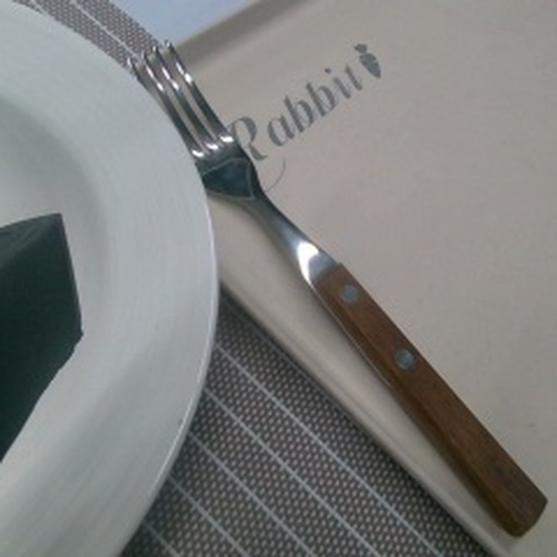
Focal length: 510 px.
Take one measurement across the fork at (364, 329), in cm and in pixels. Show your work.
True span ≈ 21.0 cm
Edge pixels: (140, 58), (528, 526)
Span in the image = √((528 - 140)² + (526 - 58)²) = 608 px
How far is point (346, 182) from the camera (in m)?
0.199
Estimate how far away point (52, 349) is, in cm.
7.9
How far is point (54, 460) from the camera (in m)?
0.120
